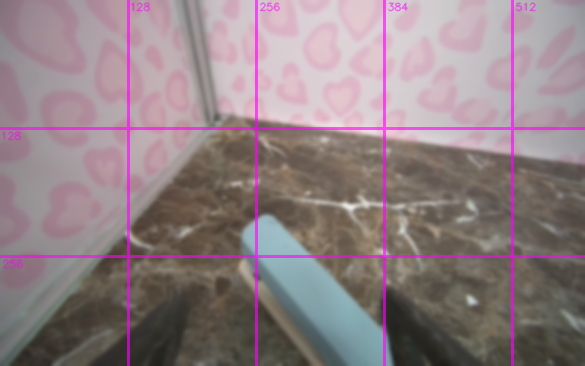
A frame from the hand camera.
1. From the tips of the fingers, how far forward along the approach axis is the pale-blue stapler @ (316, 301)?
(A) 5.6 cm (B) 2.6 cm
B
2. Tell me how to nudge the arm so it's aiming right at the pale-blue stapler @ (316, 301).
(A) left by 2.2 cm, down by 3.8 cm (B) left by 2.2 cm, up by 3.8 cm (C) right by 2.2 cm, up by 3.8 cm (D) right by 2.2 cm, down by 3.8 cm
D
